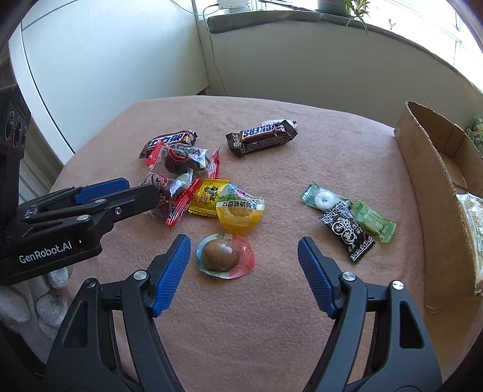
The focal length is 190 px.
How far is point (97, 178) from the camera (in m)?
0.224
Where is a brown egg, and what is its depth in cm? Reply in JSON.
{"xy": [219, 253], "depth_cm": 12.5}
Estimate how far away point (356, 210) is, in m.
0.145
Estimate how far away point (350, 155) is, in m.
0.191
